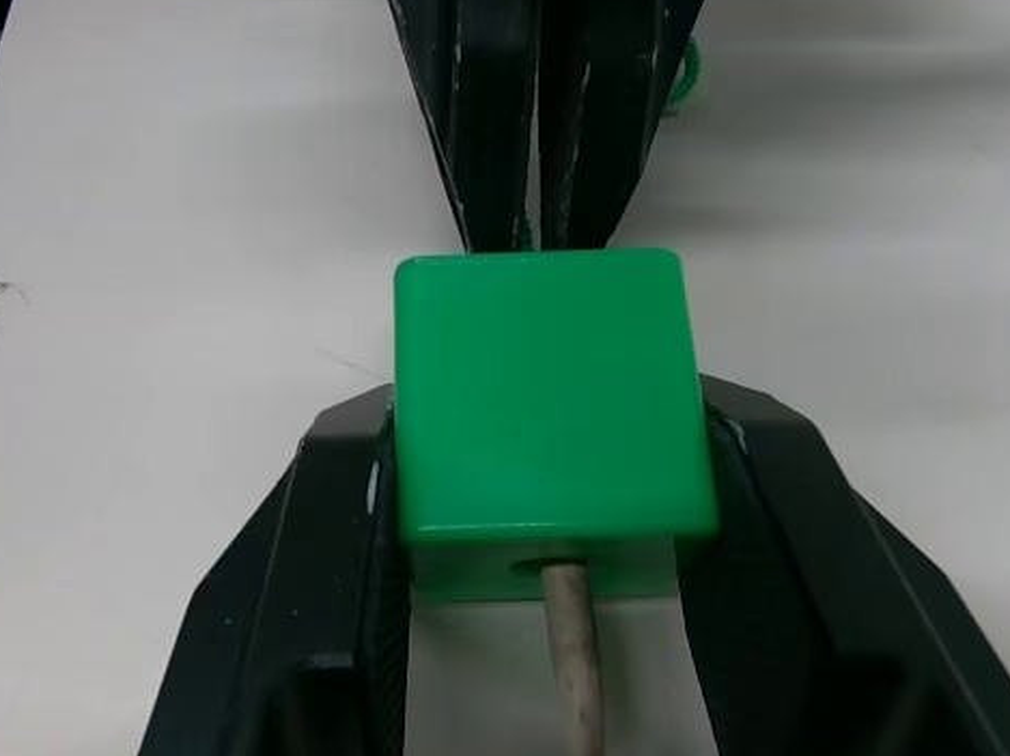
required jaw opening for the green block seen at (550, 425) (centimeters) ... 2.7
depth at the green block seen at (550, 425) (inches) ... 2.9
